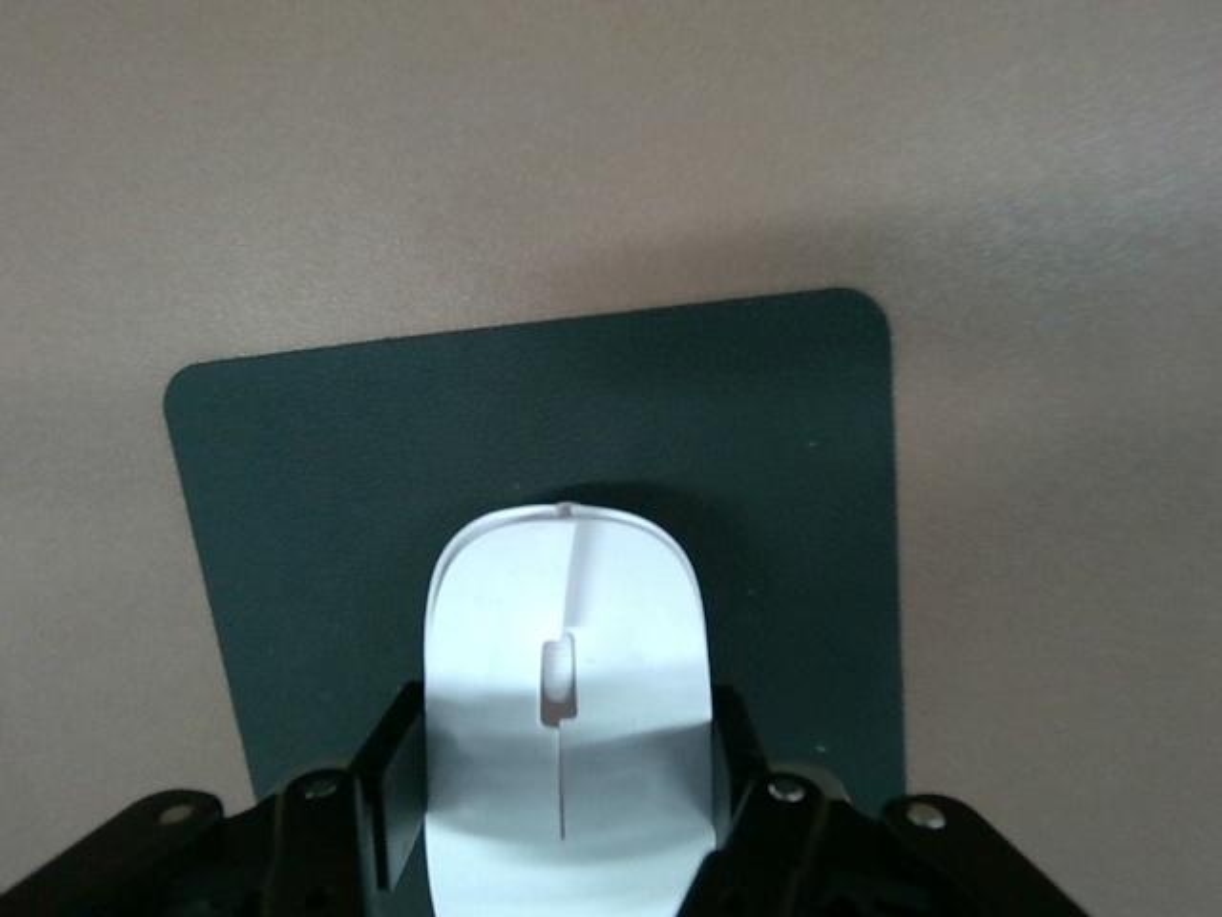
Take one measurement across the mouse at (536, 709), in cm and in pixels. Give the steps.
Actual size ~ 5.3 cm
Endpoints: (426, 709), (711, 709)
Size in the image = 711 - 426 = 285 px
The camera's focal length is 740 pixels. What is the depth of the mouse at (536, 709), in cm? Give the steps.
Depth = focal length * actual size / size in the image = 740 * 5.3 / 285 = 13.8 cm
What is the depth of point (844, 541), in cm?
16.8
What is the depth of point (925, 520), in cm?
16.7
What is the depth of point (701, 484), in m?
0.167
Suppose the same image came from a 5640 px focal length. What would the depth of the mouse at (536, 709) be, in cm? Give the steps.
Depth = focal length * actual size / size in the image = 5640 * 5.3 / 285 = 104.9 cm
